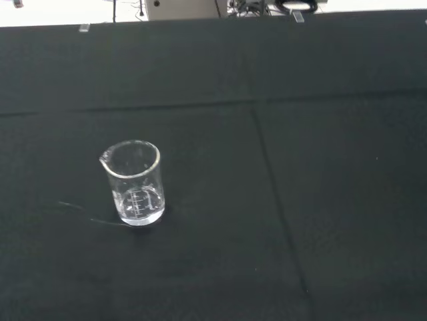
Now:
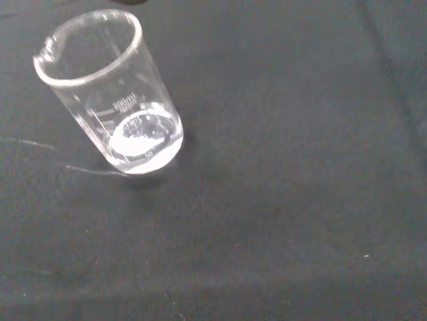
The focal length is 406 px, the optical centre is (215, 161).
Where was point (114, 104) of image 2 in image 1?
[141, 188]
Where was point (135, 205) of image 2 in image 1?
[137, 242]
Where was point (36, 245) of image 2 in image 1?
[77, 259]
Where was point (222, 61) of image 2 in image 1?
[186, 168]
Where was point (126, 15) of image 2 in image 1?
[150, 144]
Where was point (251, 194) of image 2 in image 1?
[200, 242]
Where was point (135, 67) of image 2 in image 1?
[153, 171]
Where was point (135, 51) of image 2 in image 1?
[155, 164]
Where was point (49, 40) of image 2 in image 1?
[106, 150]
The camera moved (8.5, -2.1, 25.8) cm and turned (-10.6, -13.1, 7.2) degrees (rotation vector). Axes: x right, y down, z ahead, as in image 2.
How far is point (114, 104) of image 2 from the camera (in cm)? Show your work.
In image 1: (141, 188)
Lens distortion: small
With the camera's turn undone = (141, 188) rotated by (10.6, 13.1, -7.2) degrees = (234, 116)
Disparity in x = 234 - 114 = 120 px
Pixels from centre = 234 - 215 = 19 px
Depth = (focal length * move right - pixels from centre * move ahead) / disparity = (406 * 8.5 - 19 * 25.8) / 120 = (3451 - 490.2) / 120 = 2960.8 / 120 = 24.7 cm
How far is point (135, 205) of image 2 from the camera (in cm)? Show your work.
In image 1: (137, 242)
Lens distortion: small
With the camera's turn undone = (137, 242) rotated by (10.6, 13.1, -7.2) degrees = (237, 168)
Disparity in x = 237 - 135 = 102 px
Pixels from centre = 237 - 215 = 22 px
Depth = (focal length * move right - pixels from centre * move ahead) / disparity = (406 * 8.5 - 22 * 25.8) / 102 = (3451 - 567.6) / 102 = 2883.4 / 102 = 28.3 cm
